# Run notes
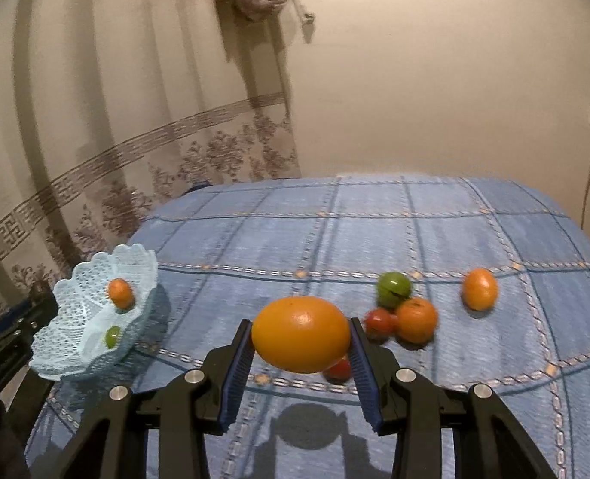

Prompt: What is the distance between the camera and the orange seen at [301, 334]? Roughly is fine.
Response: 97 mm

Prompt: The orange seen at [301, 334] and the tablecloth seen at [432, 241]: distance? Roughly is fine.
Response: 257 mm

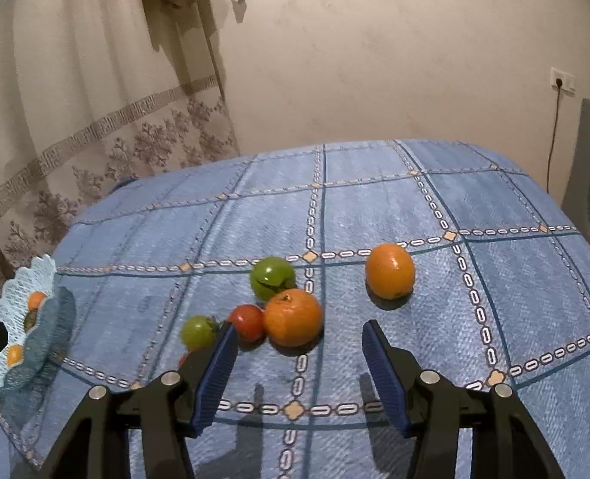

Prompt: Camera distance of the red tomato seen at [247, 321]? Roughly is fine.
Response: 165 mm

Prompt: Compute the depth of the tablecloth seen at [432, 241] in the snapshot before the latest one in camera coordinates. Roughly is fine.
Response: 292 mm

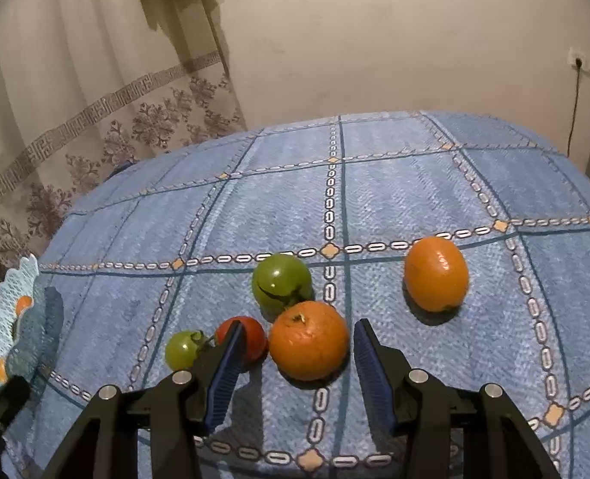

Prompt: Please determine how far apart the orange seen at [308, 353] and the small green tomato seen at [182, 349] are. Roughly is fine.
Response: 68 mm

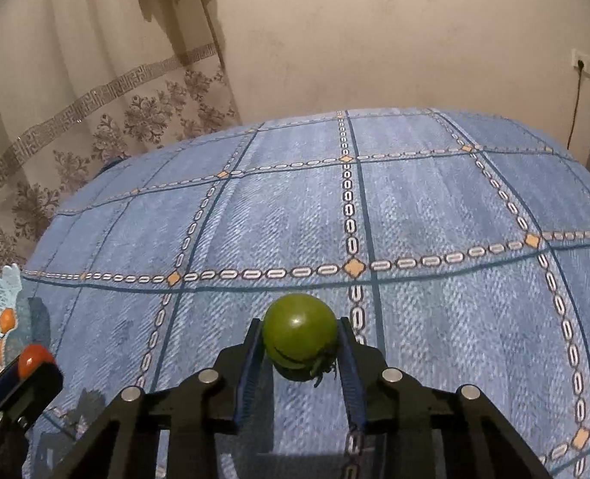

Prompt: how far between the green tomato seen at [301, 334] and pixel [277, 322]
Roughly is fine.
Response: 11 mm

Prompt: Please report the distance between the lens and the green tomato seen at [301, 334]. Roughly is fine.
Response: 100 mm

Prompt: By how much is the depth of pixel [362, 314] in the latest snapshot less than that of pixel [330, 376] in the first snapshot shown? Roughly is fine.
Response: 52 mm

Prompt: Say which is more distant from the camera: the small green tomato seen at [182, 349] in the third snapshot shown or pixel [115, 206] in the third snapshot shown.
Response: Pixel [115, 206] in the third snapshot shown

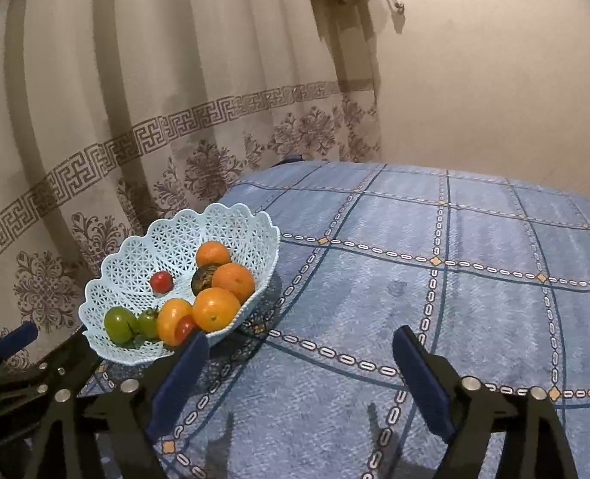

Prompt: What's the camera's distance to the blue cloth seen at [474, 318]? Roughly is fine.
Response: 174 mm

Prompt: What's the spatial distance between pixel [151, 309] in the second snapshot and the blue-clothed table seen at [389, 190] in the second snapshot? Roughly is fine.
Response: 277 mm

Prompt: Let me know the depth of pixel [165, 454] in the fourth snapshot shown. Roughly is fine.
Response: 88 mm

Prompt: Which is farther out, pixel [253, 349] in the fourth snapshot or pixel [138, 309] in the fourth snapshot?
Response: Pixel [138, 309] in the fourth snapshot

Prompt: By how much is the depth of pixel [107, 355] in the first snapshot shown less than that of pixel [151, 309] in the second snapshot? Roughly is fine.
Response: 45 mm

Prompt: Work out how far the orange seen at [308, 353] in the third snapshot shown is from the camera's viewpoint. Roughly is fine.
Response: 106 mm

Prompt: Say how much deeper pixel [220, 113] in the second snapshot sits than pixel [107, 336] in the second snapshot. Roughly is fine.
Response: 779 mm

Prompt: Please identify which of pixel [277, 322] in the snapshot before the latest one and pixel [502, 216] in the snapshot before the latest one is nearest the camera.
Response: Pixel [277, 322] in the snapshot before the latest one

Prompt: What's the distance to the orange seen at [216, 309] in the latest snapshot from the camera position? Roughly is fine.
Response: 172 mm

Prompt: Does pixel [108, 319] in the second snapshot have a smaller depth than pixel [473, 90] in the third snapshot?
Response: Yes

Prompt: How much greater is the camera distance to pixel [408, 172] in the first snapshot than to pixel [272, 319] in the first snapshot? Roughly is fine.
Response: 924 mm

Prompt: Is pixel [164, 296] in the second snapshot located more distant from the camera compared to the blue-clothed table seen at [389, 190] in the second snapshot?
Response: No

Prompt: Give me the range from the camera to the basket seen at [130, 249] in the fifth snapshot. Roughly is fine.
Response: 278 mm

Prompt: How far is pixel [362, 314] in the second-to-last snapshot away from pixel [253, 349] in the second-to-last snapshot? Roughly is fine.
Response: 63 mm

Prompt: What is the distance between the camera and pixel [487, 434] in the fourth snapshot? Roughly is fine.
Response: 45 mm

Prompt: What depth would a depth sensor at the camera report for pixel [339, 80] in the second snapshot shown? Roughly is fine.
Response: 859 mm

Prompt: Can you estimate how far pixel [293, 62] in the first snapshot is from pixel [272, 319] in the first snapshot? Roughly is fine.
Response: 1129 mm

